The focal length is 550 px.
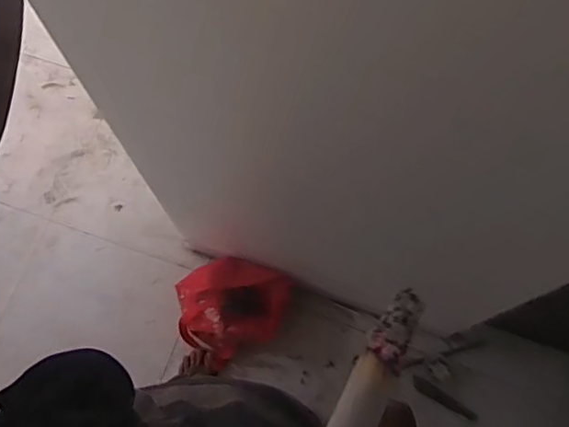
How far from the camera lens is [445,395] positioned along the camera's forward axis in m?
1.49

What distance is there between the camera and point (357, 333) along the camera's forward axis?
1467mm

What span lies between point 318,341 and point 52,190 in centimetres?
92.7

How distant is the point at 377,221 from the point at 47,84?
1.26 m

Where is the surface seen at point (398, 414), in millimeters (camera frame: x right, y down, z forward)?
(145, 255, 699)

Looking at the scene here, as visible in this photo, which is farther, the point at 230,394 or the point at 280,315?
the point at 280,315

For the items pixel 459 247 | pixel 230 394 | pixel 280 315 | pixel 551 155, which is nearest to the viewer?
pixel 230 394

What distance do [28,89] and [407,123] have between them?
4.379ft

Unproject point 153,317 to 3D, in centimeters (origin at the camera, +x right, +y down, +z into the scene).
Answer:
(-37.3, 29.6, 153.6)

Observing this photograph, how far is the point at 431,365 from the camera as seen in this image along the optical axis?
4.921 feet

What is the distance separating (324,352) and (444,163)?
66.9cm

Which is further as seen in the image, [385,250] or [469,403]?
[469,403]

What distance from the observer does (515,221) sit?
3.018ft

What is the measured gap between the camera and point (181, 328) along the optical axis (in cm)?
148.9

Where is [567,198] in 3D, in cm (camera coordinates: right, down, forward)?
(42.0, -2.2, 82.5)

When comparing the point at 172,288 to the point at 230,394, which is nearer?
the point at 230,394

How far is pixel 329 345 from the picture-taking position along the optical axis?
4.802ft

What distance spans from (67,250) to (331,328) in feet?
2.65

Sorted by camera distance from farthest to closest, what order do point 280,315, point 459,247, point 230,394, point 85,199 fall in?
point 85,199 > point 280,315 > point 459,247 > point 230,394

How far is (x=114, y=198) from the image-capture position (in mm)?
1660

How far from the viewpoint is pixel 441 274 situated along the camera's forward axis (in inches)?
42.40

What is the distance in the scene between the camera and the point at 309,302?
1425 millimetres

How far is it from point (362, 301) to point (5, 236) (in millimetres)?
1083
